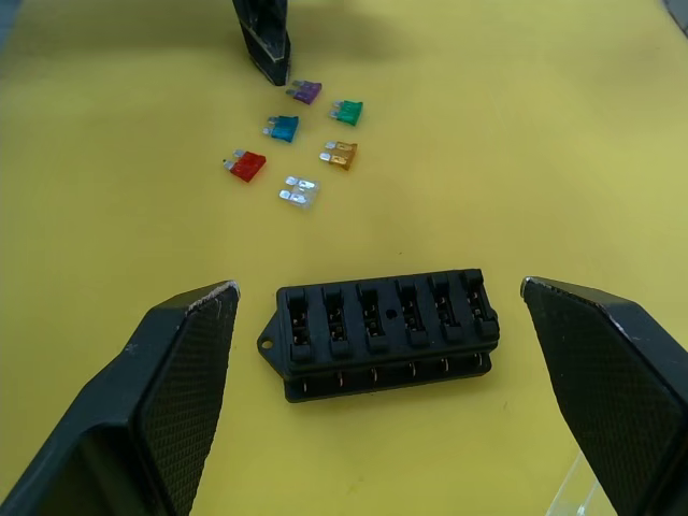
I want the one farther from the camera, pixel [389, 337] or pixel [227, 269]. Pixel [227, 269].
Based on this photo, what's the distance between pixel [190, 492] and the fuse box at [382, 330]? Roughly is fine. 0.11 meters.
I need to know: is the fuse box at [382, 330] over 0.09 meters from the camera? Yes.
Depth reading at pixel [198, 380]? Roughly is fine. 0.08 meters.
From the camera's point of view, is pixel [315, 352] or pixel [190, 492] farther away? Pixel [315, 352].
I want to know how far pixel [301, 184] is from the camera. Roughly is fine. 0.23 meters.
